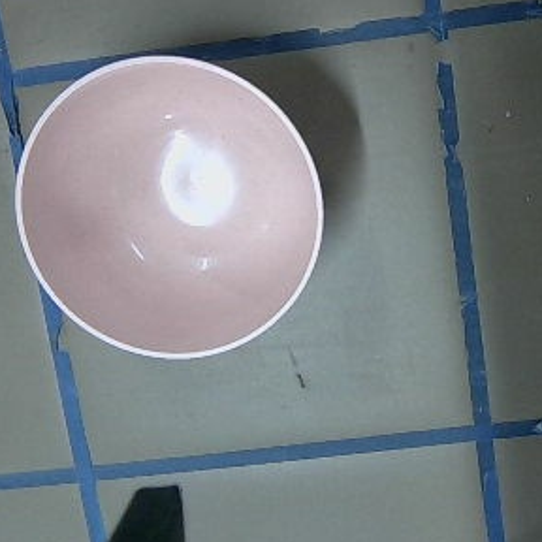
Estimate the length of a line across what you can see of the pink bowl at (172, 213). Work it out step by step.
Physical size ≈ 14.9 cm
Edge pixels: (58, 97), (278, 316)
Apparent size = √((278 − 58)² + (316 − 97)²) = 310 px
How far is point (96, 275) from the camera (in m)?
0.454
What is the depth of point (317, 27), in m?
0.468
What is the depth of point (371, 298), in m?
0.496
